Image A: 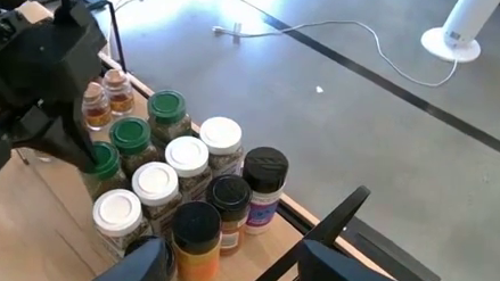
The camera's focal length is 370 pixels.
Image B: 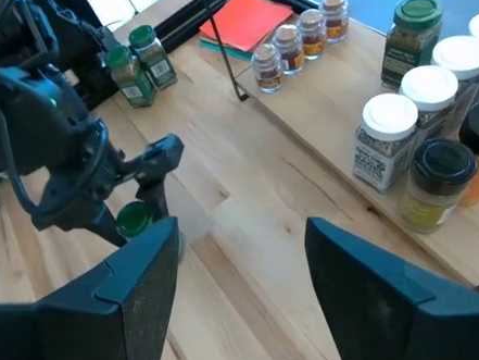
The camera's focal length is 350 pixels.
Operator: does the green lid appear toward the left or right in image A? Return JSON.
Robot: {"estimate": "left"}
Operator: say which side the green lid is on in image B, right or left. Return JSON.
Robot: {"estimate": "right"}
